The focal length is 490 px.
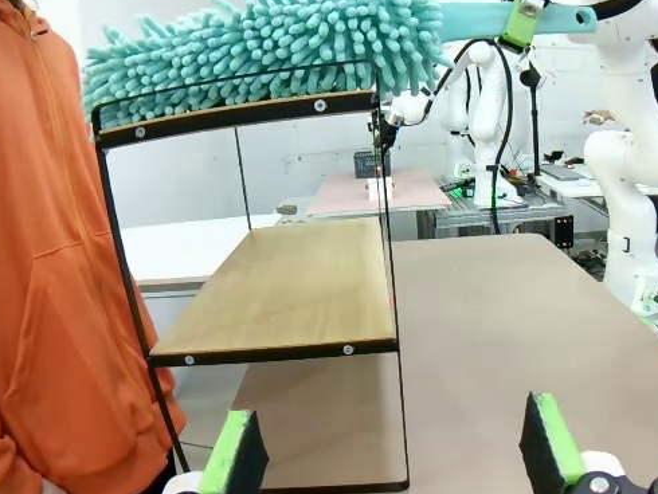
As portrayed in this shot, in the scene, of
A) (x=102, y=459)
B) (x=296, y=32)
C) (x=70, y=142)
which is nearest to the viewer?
(x=296, y=32)

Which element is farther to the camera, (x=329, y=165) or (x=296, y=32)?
(x=329, y=165)

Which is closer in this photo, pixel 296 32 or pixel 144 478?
pixel 296 32

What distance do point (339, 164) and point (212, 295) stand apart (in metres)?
3.303

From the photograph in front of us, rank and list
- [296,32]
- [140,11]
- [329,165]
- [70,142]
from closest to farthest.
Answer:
[296,32] < [70,142] < [140,11] < [329,165]

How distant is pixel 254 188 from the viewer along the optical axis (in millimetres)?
3764

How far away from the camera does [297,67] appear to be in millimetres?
318

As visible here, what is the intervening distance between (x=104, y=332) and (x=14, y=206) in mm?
197

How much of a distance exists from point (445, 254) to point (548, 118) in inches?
121.74

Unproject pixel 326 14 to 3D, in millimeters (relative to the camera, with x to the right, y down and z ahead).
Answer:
(-3, -162, 312)

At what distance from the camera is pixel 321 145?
12.066 feet

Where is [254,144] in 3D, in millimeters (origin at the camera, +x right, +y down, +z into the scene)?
(-579, -795, 3685)

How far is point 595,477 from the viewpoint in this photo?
0.083 metres

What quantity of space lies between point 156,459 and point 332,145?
3263mm

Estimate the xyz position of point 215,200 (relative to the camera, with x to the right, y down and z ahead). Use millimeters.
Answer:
(-812, -333, 3410)

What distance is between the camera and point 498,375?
565mm

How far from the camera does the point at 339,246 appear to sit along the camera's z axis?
1.980 feet

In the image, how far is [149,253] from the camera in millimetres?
1337

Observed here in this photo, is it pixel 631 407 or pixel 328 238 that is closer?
pixel 631 407

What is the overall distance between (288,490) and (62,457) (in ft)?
0.914

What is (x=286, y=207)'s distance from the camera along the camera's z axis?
2.824 metres

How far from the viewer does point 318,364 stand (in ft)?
2.118

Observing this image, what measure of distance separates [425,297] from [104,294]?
51.6 centimetres
